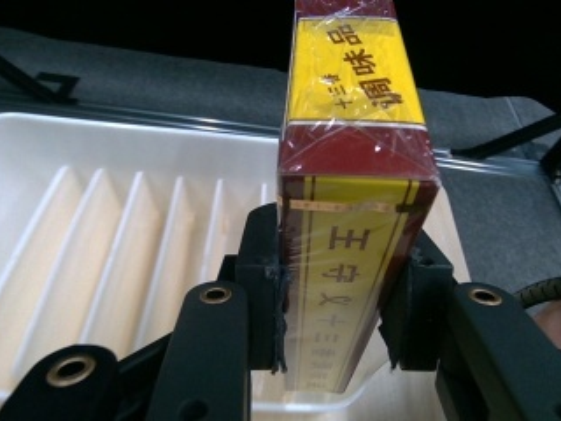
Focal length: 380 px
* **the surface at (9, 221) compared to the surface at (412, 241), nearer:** the surface at (412, 241)
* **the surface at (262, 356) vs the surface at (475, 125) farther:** the surface at (475, 125)
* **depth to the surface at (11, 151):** 240 mm
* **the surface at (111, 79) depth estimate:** 1477 mm
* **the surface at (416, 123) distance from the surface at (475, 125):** 1623 mm
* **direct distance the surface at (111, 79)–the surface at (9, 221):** 1410 mm
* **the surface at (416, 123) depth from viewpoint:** 67 mm
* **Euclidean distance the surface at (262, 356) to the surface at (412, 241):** 41 mm
